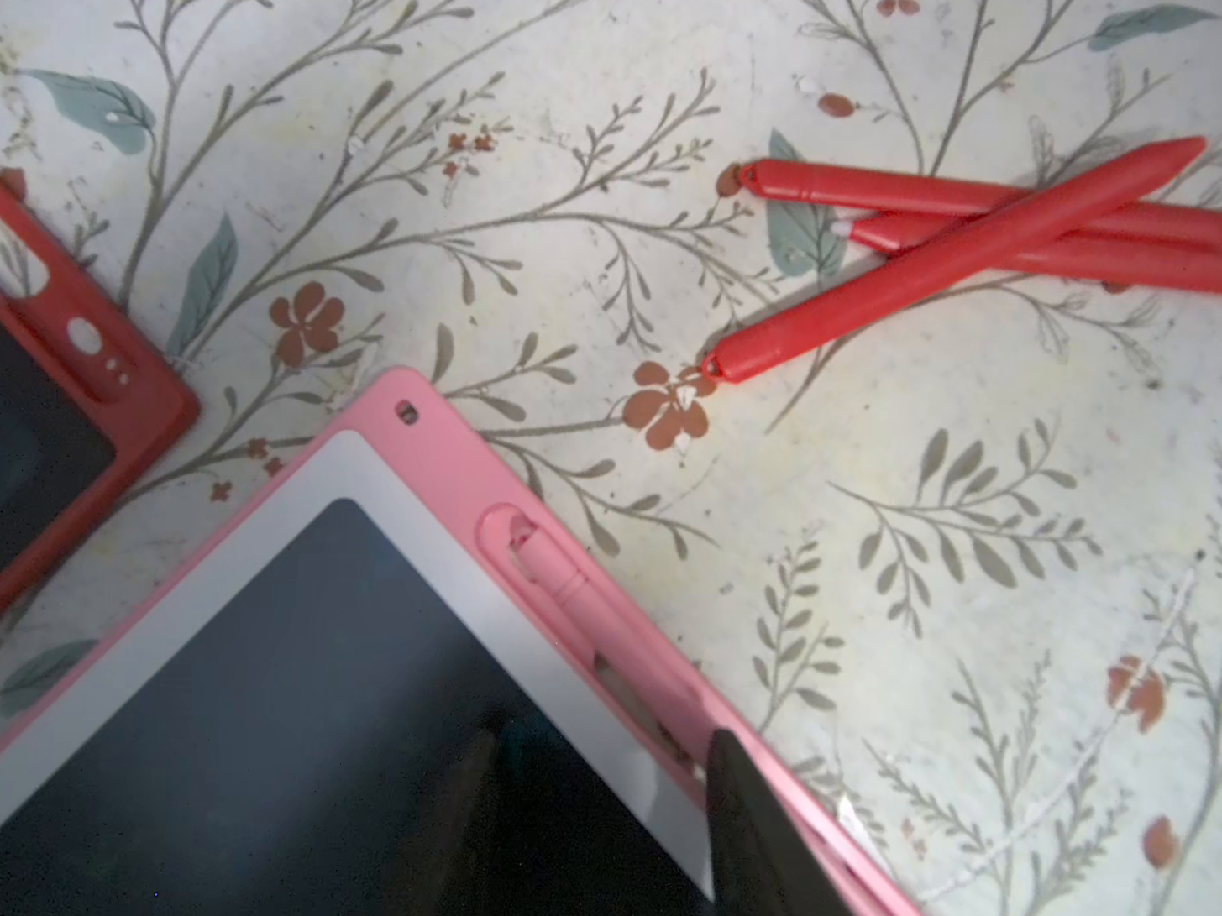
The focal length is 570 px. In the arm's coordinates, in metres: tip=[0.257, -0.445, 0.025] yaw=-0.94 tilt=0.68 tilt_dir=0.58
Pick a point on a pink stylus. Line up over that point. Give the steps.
Pink stylus: pixel (558, 583)
Spot straight below the gripper: (595, 750)
Offset right in the image ≈ -0.006 m
Offset up in the image ≈ 0.027 m
Image right, in the arm's axes = (cos(yaw), sin(yaw)) = (cos(-0.94), sin(-0.94)) = (0.590, -0.808)
Image up, in the arm's axes = (-sin(yaw), cos(yaw)) = (0.808, 0.590)
Move = offset right × image right + offset up × image up = -0.006 × (0.590, -0.808) + 0.027 × (0.808, 0.590) = (0.018, 0.021) m
Goal = tip + move = (0.257, -0.445) + (0.018, 0.021) = (0.275, -0.424) m
Distance to move = √(0.018² + 0.021²) = 0.028 m
Lined up already (within 0.02 m)? 0.028 ≥ 0.02, so no
